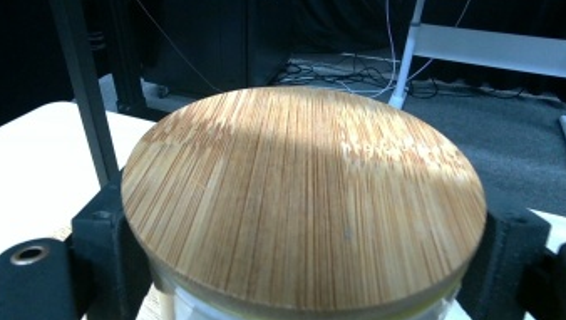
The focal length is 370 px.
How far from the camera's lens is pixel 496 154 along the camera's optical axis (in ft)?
4.97

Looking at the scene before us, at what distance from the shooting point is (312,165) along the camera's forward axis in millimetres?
64

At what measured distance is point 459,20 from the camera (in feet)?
5.58

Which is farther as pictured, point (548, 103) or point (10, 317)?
point (548, 103)

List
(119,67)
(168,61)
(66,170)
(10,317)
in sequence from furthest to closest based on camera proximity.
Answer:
(168,61) → (119,67) → (66,170) → (10,317)

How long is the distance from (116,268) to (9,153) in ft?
1.26

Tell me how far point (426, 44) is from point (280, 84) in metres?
0.72

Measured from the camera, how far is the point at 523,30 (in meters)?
1.69

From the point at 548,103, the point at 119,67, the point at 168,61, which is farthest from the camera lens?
the point at 548,103

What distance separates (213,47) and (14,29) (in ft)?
2.37

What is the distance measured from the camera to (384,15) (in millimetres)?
1826

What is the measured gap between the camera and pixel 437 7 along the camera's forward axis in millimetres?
1682

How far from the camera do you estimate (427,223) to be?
0.06 m

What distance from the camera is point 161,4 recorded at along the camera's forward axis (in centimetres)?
147.1

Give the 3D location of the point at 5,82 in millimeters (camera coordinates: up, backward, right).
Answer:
(244, -1081, -878)

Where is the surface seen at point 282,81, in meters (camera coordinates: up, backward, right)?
(0.430, -1.983, -0.007)

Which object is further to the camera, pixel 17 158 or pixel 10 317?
pixel 17 158

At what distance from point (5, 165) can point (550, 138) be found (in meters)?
1.93

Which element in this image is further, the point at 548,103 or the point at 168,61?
the point at 548,103

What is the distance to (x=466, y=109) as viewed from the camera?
6.005ft

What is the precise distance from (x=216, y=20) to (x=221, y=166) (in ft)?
5.05

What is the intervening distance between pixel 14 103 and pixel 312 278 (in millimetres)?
1405

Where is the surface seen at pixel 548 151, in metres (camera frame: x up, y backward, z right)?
(0.035, -1.556, 1.080)
